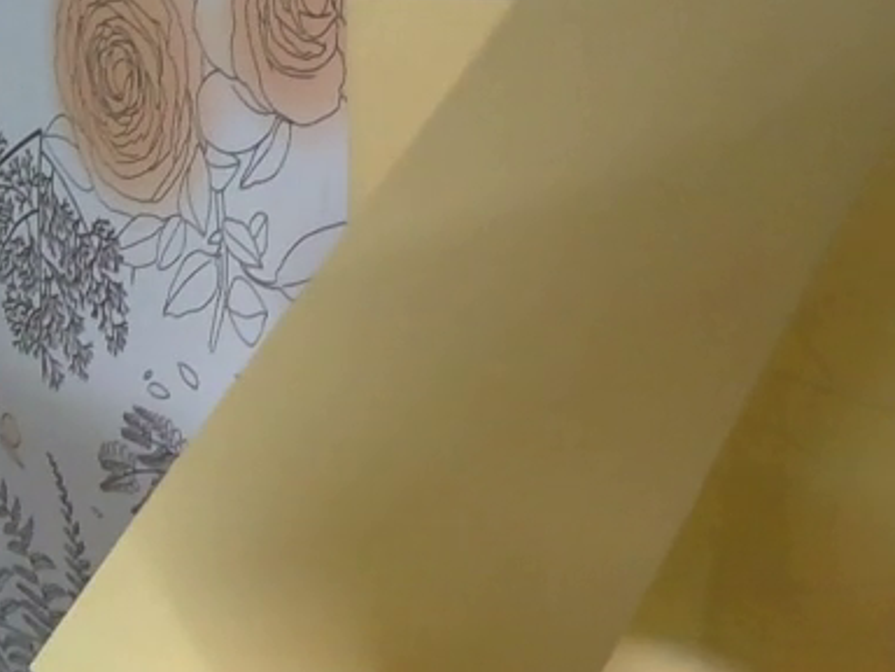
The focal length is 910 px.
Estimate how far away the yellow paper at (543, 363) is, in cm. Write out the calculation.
Actual size ≈ 3.8 cm
Edge pixels: (340, 246), (710, 459)
Size in pixels = √((710 - 340)² + (459 - 246)²) = 427 px
Depth = focal length × actual size / size in pixels = 910 × 3.8 / 427 = 8.1 cm
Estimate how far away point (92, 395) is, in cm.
16.5
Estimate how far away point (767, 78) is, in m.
0.072
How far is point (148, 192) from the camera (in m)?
0.140
